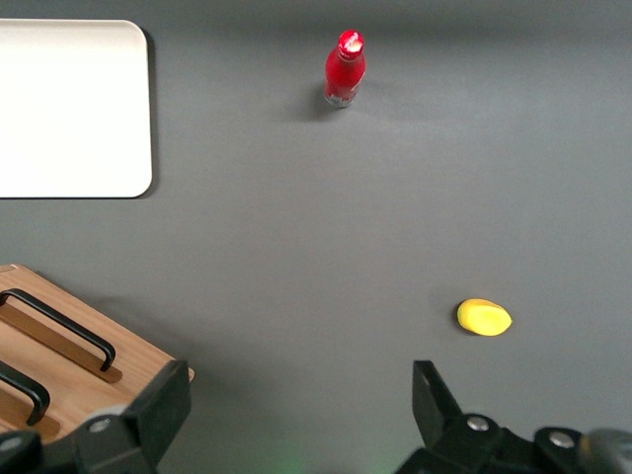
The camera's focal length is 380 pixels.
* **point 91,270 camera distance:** 619 millimeters
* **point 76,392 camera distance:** 424 millimeters
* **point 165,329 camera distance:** 632 millimeters
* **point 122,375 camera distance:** 507 millimeters
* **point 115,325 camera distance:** 611 millimeters
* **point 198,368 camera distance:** 640 millimeters
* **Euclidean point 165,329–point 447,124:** 573 millimeters
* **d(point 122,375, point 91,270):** 206 millimeters
